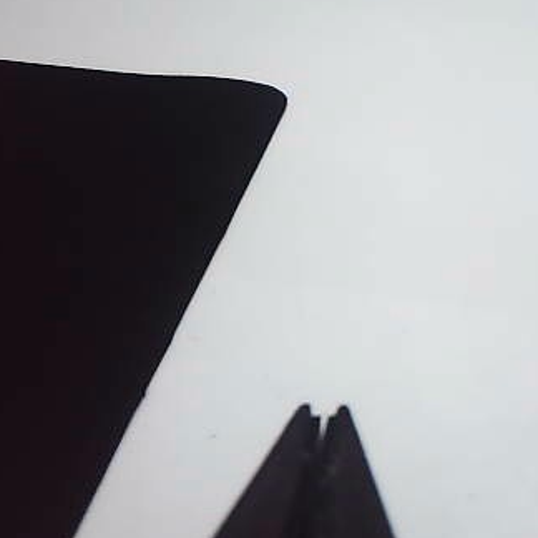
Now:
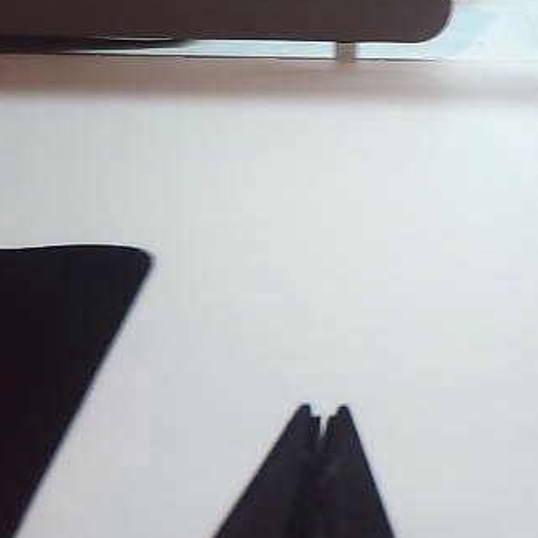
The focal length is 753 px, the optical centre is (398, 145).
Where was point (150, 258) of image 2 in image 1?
[285, 101]
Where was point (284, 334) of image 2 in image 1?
[425, 188]
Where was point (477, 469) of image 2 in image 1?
out of view
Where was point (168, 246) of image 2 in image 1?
[302, 88]
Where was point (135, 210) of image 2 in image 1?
[267, 49]
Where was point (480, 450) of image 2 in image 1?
out of view
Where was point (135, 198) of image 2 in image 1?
[266, 37]
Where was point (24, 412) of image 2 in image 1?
[170, 235]
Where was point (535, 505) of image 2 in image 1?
out of view
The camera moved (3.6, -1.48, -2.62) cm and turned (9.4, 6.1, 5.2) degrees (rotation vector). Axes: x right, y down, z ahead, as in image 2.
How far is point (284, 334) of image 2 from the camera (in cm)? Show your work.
In image 1: (425, 188)
Lens distortion: small
Corrected for the turn = (425, 188) rotated by (-9.4, -6.1, -5.2) degrees = (354, 315)
Shift in x = 354 - 284 = 70 px
Pixels from centre = 354 - 398 = -44 px
Depth = (focal length * move right - pixels from centre * move ahead) / shift = (753 * 3.6 - (-44) * (-2.62)) / 70 = (2710.8 - 115.28) / 70 = 2595.52 / 70 = 37.1 cm
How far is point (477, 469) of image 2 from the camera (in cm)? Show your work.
In image 1: out of view, so can't triangulate
Estimated depth: about 30.1 cm
